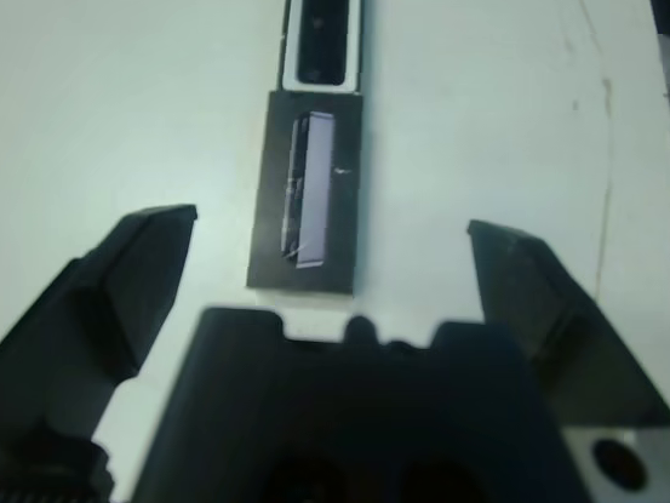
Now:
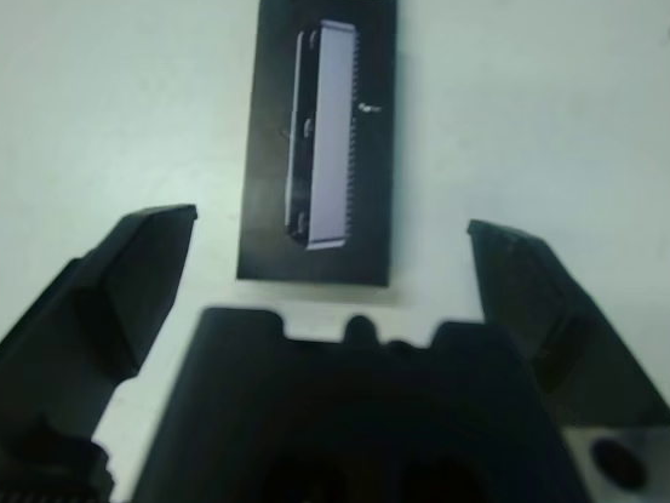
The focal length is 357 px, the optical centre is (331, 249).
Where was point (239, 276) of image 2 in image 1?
[245, 286]
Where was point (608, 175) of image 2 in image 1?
[521, 218]
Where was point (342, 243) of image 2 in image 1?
[321, 263]
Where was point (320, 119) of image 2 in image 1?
[307, 179]
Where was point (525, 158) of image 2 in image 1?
[459, 205]
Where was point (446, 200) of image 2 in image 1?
[401, 235]
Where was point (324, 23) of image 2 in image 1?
[312, 113]
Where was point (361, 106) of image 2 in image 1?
[336, 169]
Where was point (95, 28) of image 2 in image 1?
[147, 106]
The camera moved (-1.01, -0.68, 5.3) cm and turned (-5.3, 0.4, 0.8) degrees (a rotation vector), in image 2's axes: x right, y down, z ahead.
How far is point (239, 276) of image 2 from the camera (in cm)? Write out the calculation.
In image 1: (245, 286)
Lens distortion: small
Without the rotation = (245, 286) rotated by (5.3, -0.4, -0.8) degrees = (243, 254)
Disparity in y = 254 - 276 = -22 px
Pixels from centre = 254 - 249 = 5 px
Depth = (focal length × move down - pixels from centre × move ahead) / disparity = (357 × (-0.68) - 5 × 5.3) / (-22) = (-242.76 - 26.5) / (-22) = -269.26 / (-22) = 12.2 cm
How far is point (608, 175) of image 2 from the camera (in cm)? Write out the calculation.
In image 1: (521, 218)
Lens distortion: small
Without the rotation = (521, 218) rotated by (5.3, -0.4, -0.8) degrees = (520, 182)
Disparity in x = 520 - 608 = -88 px
Pixels from centre = 520 - 331 = 189 px
Depth = (focal length × move right - pixels from centre × move ahead) / disparity = (357 × (-1.01) - 189 × 5.3) / (-88) = (-360.57 - 1001.7) / (-88) = -1362.27 / (-88) = 15.5 cm
